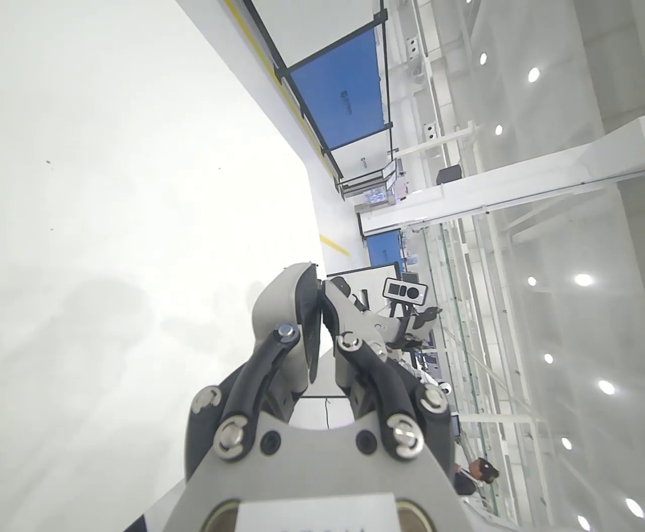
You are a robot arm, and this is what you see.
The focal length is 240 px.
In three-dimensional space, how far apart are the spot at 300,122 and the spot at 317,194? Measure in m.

The estimated distance from the spot at 317,194 to the spot at 300,122 is 0.731 metres.

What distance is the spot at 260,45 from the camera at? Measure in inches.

The spot at 260,45 sits 68.7 inches from the camera.

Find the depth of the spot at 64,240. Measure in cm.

Looking through the camera, the spot at 64,240 is about 16.2 centimetres away.

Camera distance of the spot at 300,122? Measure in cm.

From the lens, the spot at 300,122 is about 233.9 centimetres away.

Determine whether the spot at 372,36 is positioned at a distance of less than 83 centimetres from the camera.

No

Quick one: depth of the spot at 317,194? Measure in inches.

The camera is separated from the spot at 317,194 by 99.4 inches.

